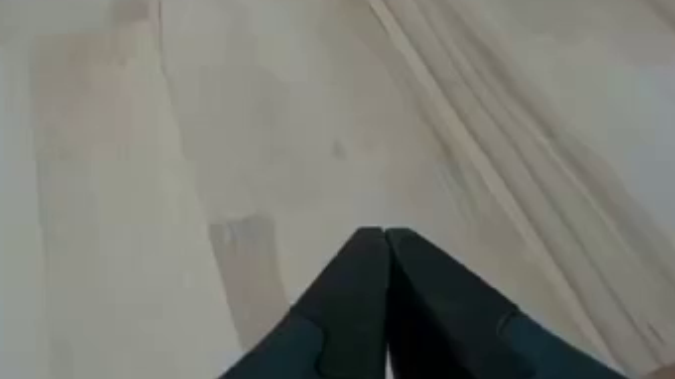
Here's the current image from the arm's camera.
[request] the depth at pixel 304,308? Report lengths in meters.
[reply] 0.075 m
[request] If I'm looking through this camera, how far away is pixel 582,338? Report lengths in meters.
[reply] 0.180 m
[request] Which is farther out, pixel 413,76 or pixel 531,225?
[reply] Pixel 413,76
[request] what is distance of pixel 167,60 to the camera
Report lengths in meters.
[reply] 0.235 m
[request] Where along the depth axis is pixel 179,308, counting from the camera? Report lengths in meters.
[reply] 0.174 m
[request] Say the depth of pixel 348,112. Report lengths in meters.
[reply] 0.227 m
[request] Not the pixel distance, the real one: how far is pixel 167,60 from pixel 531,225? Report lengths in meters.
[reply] 0.141 m
